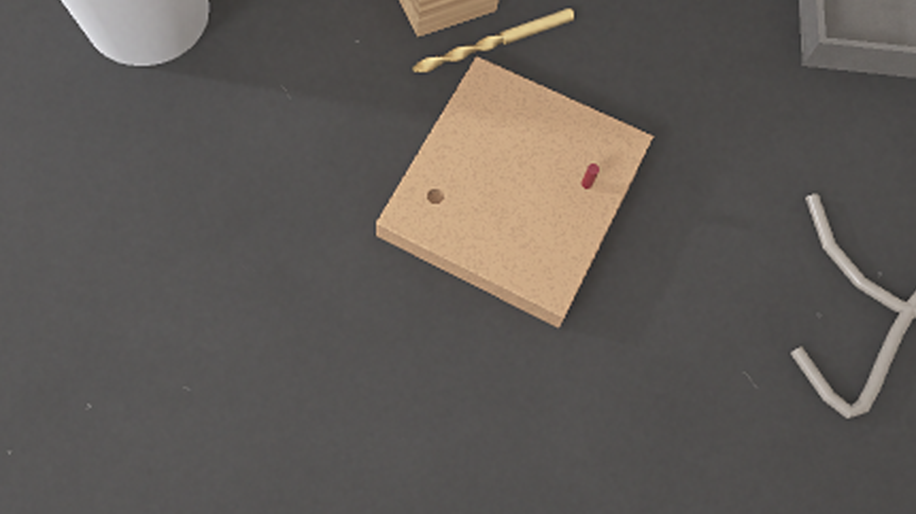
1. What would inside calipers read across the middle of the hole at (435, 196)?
~0.3 inches
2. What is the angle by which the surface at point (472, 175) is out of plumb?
~90°
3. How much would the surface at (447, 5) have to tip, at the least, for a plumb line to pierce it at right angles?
~90°
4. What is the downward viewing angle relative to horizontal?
~68°
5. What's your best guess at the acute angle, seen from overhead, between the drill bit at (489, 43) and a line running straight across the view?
~24°
